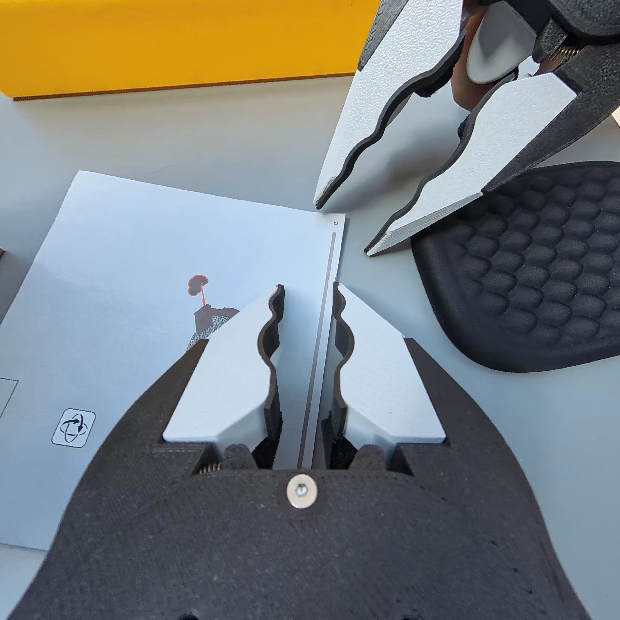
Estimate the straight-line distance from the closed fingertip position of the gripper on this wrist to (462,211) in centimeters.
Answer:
10.5

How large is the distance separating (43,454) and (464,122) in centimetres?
27.4

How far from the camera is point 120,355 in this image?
5.52 inches

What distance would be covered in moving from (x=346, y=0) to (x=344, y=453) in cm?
27.4

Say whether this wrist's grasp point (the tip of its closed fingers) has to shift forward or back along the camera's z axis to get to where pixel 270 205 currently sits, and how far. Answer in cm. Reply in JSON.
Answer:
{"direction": "forward", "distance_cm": 2.1}

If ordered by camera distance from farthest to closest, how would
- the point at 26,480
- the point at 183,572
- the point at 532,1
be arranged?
the point at 26,480 → the point at 532,1 → the point at 183,572

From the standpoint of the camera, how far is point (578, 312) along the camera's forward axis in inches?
5.63

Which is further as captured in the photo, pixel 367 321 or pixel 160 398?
pixel 367 321

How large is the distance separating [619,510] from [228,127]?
327 mm

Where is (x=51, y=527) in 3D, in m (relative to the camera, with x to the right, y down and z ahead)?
(-0.116, 0.098, 0.117)

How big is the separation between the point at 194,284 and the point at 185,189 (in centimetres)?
7.0

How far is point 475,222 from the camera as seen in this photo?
0.157m

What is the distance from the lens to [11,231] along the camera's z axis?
15.7 cm

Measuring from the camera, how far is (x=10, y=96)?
18.2 cm

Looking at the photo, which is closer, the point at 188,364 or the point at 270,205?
the point at 188,364

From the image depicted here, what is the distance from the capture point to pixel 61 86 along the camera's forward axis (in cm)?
18.3

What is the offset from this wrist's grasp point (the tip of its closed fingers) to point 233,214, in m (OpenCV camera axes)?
(-0.049, -0.048, 0.017)

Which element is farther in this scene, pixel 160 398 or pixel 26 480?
pixel 26 480

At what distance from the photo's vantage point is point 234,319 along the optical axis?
0.105 metres

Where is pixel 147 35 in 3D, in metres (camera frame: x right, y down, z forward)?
(-0.104, -0.175, 0.166)

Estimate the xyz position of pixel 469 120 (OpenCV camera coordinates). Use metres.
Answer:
(0.072, -0.085, 0.117)

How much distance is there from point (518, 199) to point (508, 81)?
81 millimetres

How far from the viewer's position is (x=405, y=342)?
0.302 feet

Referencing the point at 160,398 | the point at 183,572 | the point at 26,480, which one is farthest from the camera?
the point at 26,480

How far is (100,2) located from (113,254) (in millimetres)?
142

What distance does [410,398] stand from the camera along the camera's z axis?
72 mm

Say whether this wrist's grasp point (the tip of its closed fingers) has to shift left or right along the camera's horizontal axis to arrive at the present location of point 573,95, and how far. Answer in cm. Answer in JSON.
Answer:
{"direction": "right", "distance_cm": 10.1}
